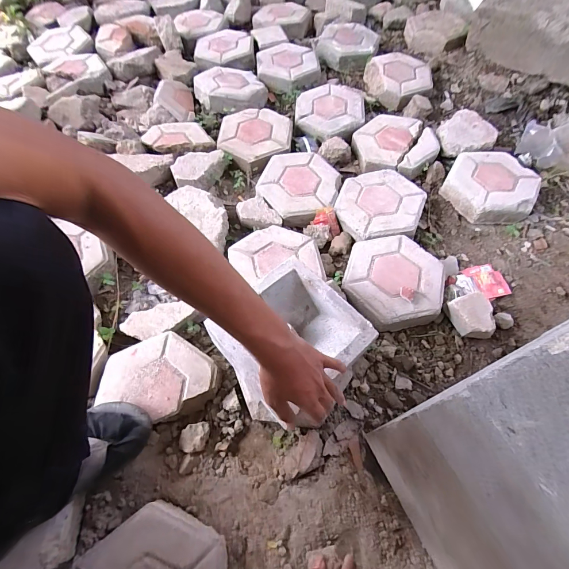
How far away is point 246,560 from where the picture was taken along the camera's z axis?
47.3 cm

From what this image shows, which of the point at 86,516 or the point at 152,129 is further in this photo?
the point at 152,129

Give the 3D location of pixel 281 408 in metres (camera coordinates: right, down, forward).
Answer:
(-0.003, 0.156, 0.406)

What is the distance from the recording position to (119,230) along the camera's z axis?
0.882 ft

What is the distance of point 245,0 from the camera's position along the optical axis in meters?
1.273

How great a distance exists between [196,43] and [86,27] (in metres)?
0.442

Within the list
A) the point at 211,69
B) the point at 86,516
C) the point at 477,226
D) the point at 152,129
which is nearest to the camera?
the point at 86,516

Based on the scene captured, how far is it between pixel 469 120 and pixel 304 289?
723 millimetres

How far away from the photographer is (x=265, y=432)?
57.4cm

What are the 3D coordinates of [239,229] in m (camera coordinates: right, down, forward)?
(-0.110, -0.136, 0.789)

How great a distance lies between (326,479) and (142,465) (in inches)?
11.78

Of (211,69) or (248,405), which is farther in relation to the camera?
(211,69)

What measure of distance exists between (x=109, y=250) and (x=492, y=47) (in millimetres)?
1329

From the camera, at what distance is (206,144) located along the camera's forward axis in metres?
0.854

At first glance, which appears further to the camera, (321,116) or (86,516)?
(321,116)

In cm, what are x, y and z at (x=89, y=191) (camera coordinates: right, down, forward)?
(-14.5, -6.9, 24.0)

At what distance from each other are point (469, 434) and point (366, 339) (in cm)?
27.0

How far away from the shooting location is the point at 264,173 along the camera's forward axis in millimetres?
829

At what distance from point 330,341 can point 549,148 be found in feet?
2.678

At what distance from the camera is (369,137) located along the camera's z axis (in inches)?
35.30

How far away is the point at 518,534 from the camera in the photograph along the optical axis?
0.227 meters

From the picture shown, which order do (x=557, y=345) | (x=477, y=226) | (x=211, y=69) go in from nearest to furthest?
(x=557, y=345) < (x=477, y=226) < (x=211, y=69)

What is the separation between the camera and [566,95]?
38.93 inches
